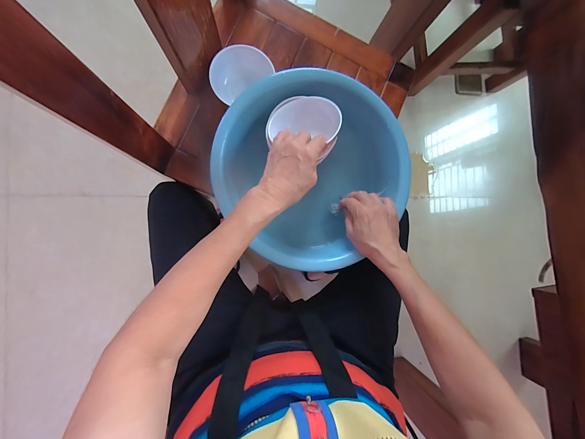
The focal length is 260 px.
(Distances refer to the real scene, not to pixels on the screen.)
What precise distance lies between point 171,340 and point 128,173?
78.8cm

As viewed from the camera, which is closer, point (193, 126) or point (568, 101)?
point (568, 101)

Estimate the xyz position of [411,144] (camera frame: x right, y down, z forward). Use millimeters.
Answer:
(485, -305, 1057)

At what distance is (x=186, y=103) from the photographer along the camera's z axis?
0.503m

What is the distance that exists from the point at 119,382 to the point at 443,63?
112.6 cm

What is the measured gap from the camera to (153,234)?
0.475 metres

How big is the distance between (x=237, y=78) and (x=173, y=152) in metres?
0.186

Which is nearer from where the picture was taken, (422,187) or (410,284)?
(410,284)

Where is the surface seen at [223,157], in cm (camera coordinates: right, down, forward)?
(-10.6, -9.6, 40.2)

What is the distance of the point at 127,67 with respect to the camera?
93.1 centimetres

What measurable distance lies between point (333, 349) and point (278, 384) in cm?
9.2

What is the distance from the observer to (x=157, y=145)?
0.428m

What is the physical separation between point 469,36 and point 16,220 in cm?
147.5

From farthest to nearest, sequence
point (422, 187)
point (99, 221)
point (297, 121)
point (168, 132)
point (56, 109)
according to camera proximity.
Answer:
point (422, 187)
point (99, 221)
point (168, 132)
point (297, 121)
point (56, 109)

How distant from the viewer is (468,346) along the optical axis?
316 mm

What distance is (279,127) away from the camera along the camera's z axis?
0.441m

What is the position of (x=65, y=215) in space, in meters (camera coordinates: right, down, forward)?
(-0.733, -0.014, 0.841)

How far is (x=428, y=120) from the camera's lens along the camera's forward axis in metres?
1.029

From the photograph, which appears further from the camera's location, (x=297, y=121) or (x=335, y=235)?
(x=335, y=235)

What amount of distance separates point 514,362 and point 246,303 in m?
1.284

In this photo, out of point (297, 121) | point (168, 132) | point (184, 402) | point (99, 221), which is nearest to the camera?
point (184, 402)

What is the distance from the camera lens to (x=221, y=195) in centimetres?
39.9

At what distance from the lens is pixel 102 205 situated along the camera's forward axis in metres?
0.852
